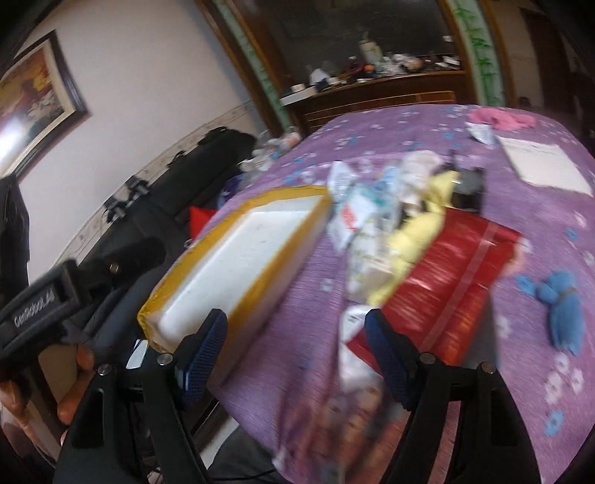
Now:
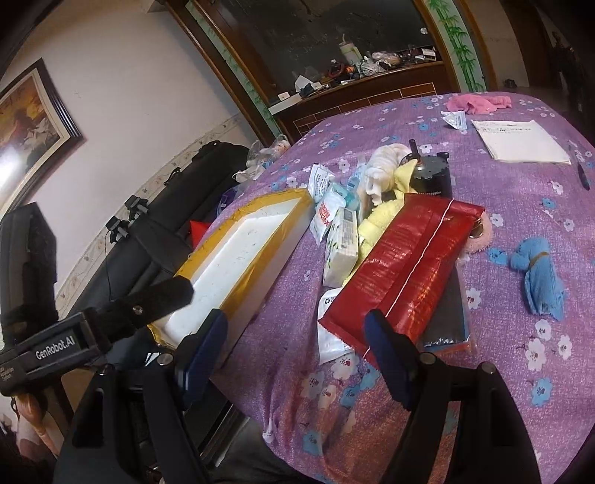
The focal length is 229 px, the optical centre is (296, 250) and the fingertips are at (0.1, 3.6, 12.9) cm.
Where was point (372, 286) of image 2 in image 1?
[412, 311]
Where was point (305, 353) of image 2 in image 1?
[326, 377]
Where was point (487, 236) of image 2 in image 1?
[519, 263]
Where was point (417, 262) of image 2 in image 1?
[460, 288]
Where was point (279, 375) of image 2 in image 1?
[295, 399]
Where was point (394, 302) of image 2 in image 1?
[434, 331]
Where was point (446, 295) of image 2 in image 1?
[483, 325]
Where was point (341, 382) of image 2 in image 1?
[367, 412]
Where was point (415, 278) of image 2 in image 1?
[457, 305]
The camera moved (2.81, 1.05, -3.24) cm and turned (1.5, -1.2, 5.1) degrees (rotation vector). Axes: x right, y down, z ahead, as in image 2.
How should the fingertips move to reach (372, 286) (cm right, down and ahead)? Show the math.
In image 1: (412, 311)
Lens distortion: too large to triangulate
Depth by eye ≈ 17.4 cm
Right of the camera ≈ 6.1 cm
Down from the camera ≈ 2.9 cm
Offset = (right, down, depth) - fingertips = (6.1, 2.9, 17.4) - (0.1, 3.6, 12.9) = (6.0, -0.7, 4.5) cm
Would the fingertips close on that exact spot? no
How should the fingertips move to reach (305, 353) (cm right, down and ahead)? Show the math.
In image 1: (326, 377)
Lens distortion: too large to triangulate
Depth by eye ≈ 19.5 cm
Right of the camera ≈ 0.9 cm
Down from the camera ≈ 9.5 cm
Offset = (right, down, depth) - fingertips = (0.9, 9.5, 19.5) - (0.1, 3.6, 12.9) = (0.8, 5.9, 6.6) cm
Would the fingertips close on that exact spot? no
